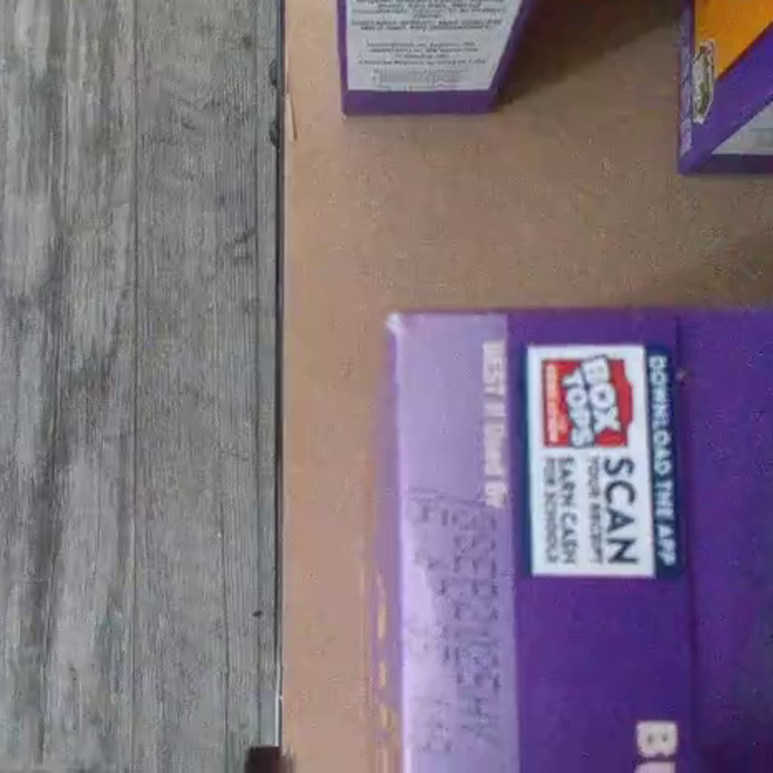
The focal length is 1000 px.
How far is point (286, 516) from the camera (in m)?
0.312
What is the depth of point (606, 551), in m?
0.106
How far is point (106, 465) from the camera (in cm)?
38.3
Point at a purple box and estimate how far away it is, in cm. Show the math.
Position in the image: (425, 42)
Edge pixels: (339, 45), (515, 45)
Span in the image = 515 − 339 = 176 px
Real span ≈ 4.6 cm
Depth = focal length × real span ÷ span in the image = 1000 × 4.6 ÷ 176 = 26.1 cm
